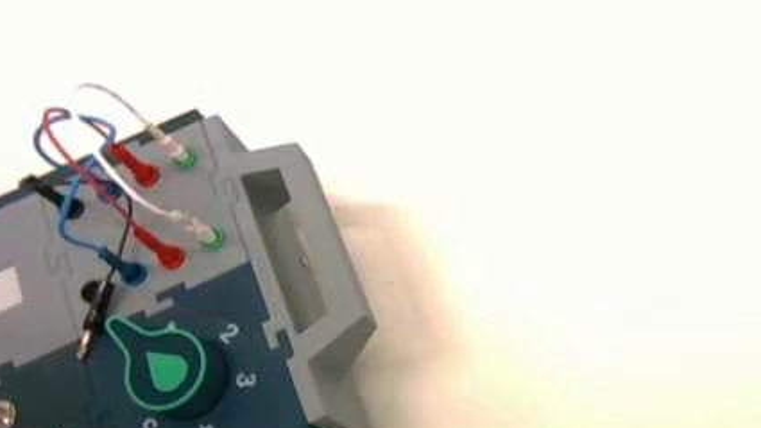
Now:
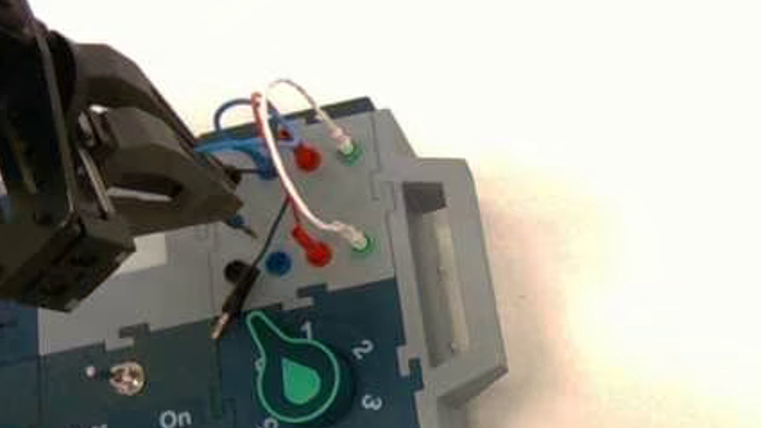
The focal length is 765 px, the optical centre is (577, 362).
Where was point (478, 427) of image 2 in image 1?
[371, 400]
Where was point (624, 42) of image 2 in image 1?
[443, 29]
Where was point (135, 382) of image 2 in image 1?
[5, 419]
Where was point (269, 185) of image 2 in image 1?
[113, 206]
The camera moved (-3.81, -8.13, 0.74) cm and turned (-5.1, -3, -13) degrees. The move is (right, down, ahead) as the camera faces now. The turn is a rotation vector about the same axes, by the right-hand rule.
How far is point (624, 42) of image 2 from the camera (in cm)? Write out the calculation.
Same point in image 1: (443, 29)
Lens distortion: small
Without the rotation = (443, 29) rotated by (5.1, 3, 13) degrees = (568, -71)
Shift in y = -71 - 42 = -113 px
Pixels from centre = -71 - 362 = -433 px
Depth = (focal length * move down - pixels from centre * move ahead) / shift = (765 * (-8.13) - (-433) * 0.74) / (-113) = (-6219.45 - (-320.42)) / (-113) = -5899.03 / (-113) = 52.2 cm
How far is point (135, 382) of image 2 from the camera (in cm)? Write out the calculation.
Same point in image 1: (5, 419)
Lens distortion: small
Without the rotation = (5, 419) rotated by (5.1, 3, 13) degrees = (72, 229)
Shift in y = 229 - 382 = -153 px
Pixels from centre = 229 - 362 = -133 px
Depth = (focal length * move down - pixels from centre * move ahead) / shift = (765 * (-8.13) - (-133) * 0.74) / (-153) = (-6219.45 - (-98.42)) / (-153) = -6121.03 / (-153) = 40.0 cm
